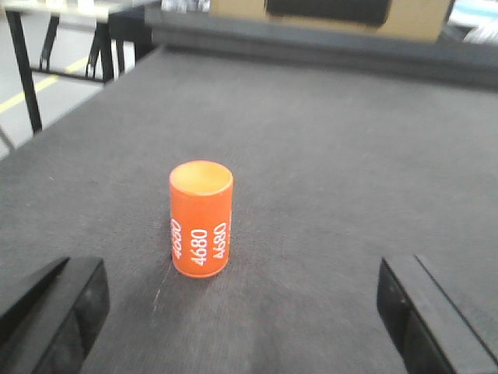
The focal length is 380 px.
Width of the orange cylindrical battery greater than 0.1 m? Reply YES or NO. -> NO
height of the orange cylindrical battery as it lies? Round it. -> ~0.08 m
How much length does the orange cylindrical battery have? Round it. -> ~0.09 m
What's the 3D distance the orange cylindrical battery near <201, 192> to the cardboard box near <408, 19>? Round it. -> ~0.67 m
